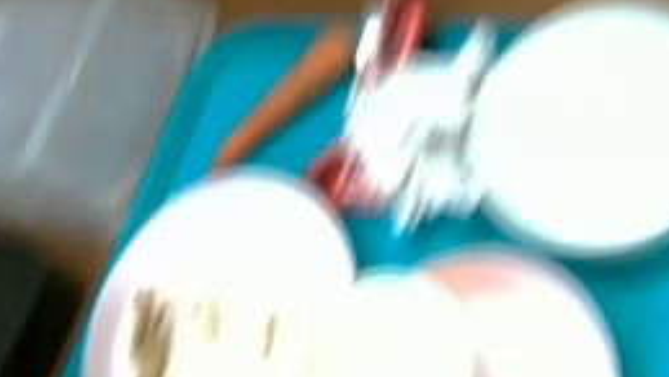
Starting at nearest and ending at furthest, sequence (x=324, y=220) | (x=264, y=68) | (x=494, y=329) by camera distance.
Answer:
(x=494, y=329) < (x=324, y=220) < (x=264, y=68)

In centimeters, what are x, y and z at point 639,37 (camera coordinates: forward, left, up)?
(38.5, -14.0, 7.0)

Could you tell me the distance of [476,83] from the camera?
0.408 m

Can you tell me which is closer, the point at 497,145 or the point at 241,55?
the point at 497,145

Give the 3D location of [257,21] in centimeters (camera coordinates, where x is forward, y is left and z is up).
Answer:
(55.9, 5.3, 11.3)

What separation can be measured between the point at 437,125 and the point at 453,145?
1.3cm

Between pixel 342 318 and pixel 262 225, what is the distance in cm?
15.3

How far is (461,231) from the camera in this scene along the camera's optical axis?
43.8 centimetres

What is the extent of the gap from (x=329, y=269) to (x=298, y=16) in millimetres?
200

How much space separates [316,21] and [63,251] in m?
0.241

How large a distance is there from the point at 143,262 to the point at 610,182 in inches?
11.58

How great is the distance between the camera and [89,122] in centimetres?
52.4

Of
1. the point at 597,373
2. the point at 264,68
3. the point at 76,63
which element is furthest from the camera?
the point at 264,68

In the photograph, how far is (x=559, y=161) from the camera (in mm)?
383

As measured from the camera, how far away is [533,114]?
395mm

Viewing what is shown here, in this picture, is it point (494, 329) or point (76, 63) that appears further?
point (76, 63)

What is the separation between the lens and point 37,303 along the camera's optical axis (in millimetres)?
537

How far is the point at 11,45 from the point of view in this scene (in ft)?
2.405

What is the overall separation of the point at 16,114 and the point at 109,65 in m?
0.198

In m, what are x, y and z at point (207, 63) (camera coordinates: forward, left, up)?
(0.575, 0.088, 0.087)

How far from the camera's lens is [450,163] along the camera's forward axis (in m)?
0.413

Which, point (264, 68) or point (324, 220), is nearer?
point (324, 220)

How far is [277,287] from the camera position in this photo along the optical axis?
18.67 inches
